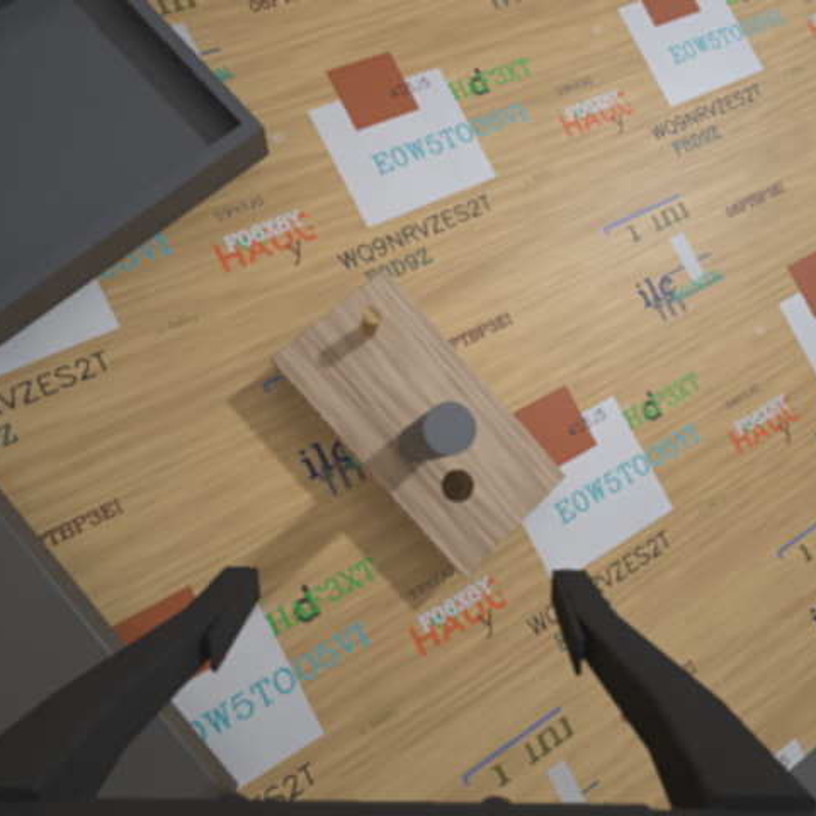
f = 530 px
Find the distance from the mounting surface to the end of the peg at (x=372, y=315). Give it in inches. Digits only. 0.8
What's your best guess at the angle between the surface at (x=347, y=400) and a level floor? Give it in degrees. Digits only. 0
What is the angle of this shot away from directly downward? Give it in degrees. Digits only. 11
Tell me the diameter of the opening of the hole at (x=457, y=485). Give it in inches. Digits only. 0.6
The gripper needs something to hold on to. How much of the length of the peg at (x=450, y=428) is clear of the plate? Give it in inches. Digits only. 2.6
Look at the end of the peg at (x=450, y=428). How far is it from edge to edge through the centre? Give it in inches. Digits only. 0.7
